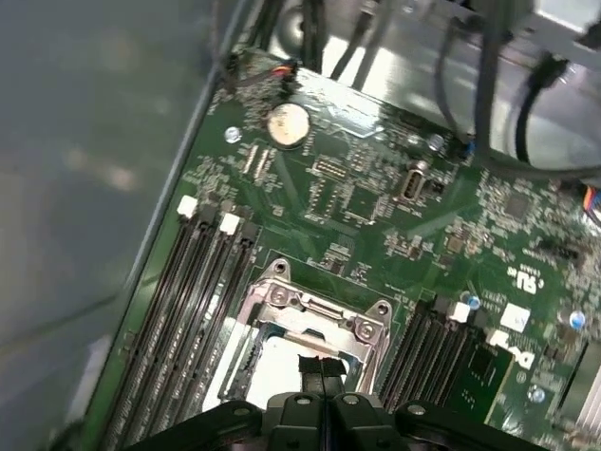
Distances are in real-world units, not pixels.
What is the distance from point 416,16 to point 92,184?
0.601 feet

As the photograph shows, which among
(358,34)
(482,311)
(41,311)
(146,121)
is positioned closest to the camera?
(41,311)

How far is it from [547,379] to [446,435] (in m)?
0.140

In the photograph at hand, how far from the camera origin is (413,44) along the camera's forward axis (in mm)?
204

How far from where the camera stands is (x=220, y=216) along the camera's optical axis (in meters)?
0.186

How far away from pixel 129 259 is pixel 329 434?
0.118 meters

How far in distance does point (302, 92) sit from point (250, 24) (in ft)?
0.159

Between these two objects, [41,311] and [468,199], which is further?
[468,199]

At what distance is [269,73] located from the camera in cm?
18.4

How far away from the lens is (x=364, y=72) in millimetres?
205

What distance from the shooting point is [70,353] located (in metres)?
0.152

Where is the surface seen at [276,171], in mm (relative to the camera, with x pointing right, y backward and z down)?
(-12, -190, -27)

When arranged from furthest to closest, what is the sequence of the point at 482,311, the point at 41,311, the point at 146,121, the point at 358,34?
the point at 358,34 > the point at 482,311 > the point at 146,121 > the point at 41,311

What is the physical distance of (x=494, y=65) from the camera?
129 millimetres

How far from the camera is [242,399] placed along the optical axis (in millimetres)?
187

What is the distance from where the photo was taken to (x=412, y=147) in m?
0.192

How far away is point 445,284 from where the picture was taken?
19.4 cm

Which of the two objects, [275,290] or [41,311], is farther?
[275,290]

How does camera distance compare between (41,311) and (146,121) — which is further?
(146,121)

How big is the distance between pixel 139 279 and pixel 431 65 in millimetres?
192

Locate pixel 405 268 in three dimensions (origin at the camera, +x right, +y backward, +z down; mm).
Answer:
(54, -194, 22)

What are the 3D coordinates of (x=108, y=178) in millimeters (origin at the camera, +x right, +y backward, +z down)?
(-65, -126, -16)
